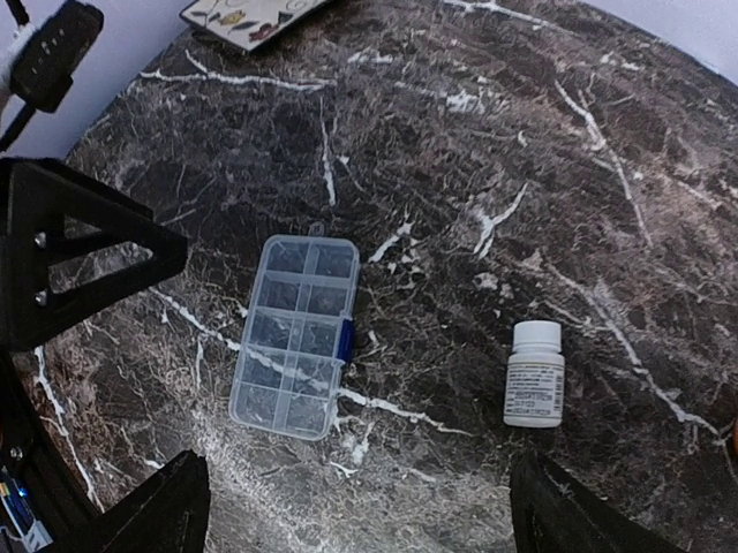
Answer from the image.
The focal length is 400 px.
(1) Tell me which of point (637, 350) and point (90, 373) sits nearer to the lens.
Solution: point (637, 350)
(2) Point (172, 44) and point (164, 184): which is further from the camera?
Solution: point (172, 44)
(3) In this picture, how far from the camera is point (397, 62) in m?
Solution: roughly 0.331m
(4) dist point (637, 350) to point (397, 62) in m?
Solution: roughly 0.312m
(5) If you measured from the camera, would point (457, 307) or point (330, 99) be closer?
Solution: point (457, 307)
